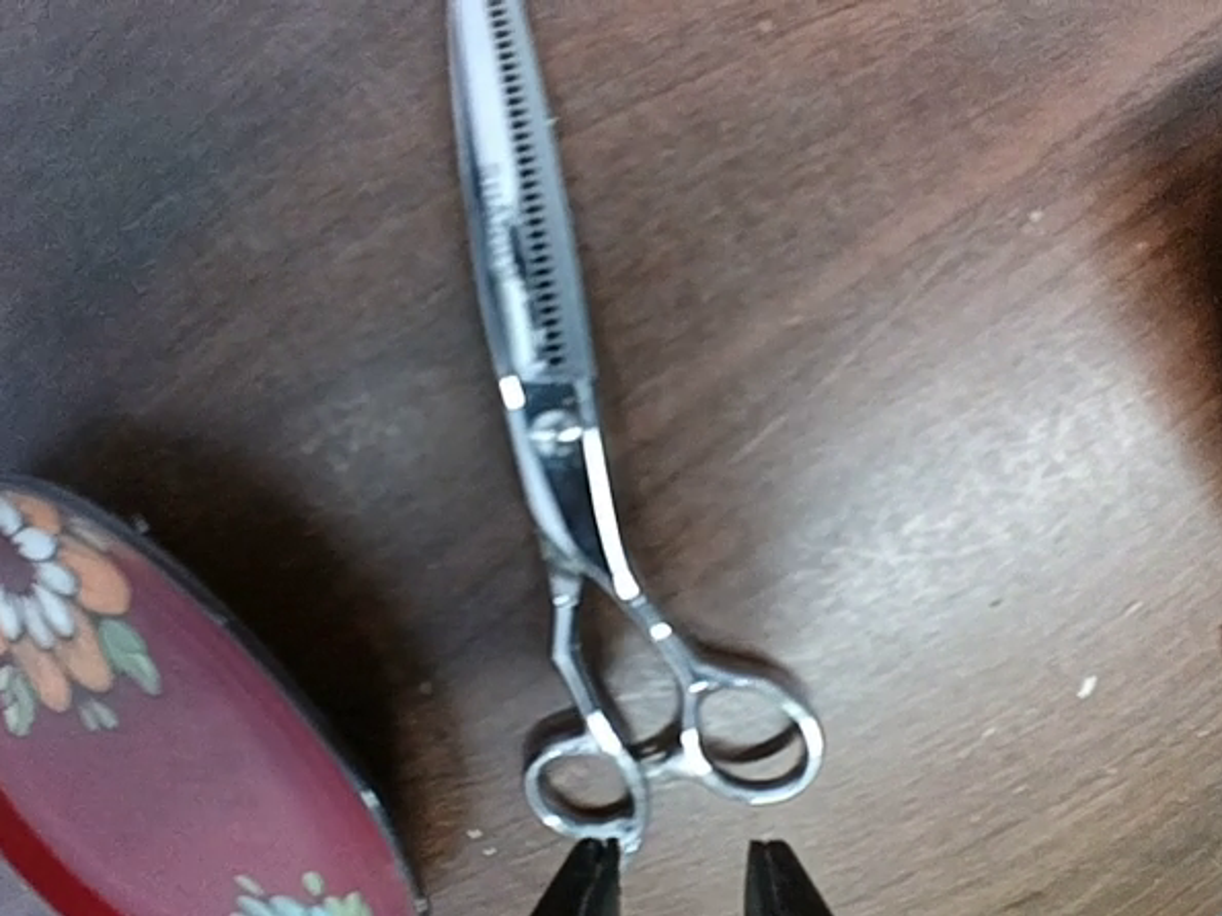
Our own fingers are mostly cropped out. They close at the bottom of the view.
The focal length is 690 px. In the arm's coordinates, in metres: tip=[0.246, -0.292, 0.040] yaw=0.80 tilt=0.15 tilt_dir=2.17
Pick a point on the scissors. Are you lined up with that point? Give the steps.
Scissors: at (522, 241)
Where the gripper would land: (676, 746)
Gap right in the image ≈ -0.023 m
Gap up in the image ≈ 0.089 m
Image right, in the arm's axes = (cos(yaw), sin(yaw)) = (cos(0.80), sin(0.80)) = (0.697, 0.717)
Image up, in the arm's axes = (-sin(yaw), cos(yaw)) = (-0.717, 0.697)
Move = gap right × image right + gap up × image up = -0.023 × (0.697, 0.717) + 0.089 × (-0.717, 0.697) = (-0.080, 0.046) m
New position = tip + move = (0.246, -0.292) + (-0.080, 0.046) = (0.166, -0.246) m
Length of the move = √((-0.080)² + 0.046²) = 0.092 m
Lined up (within 0.02 m)? 0.092 ≥ 0.02, so no
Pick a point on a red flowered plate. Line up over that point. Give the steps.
Red flowered plate: at (185, 816)
Where the gripper would land: (676, 746)
Gap right in the image ≈ -0.116 m
Gap up in the image ≈ -0.027 m
Image right, in the arm's axes = (cos(yaw), sin(yaw)) = (cos(0.80), sin(0.80)) = (0.697, 0.717)
Image up, in the arm's axes = (-sin(yaw), cos(yaw)) = (-0.717, 0.697)
Move = gap right × image right + gap up × image up = -0.116 × (0.697, 0.717) + (-0.027) × (-0.717, 0.697) = (-0.061, -0.102) m
New position = tip + move = (0.246, -0.292) + (-0.061, -0.102) = (0.185, -0.394) m
Length of the move = √((-0.061)² + (-0.102)²) = 0.119 m
Lined up before moving (within 0.02 m)? 0.119 ≥ 0.02, so no
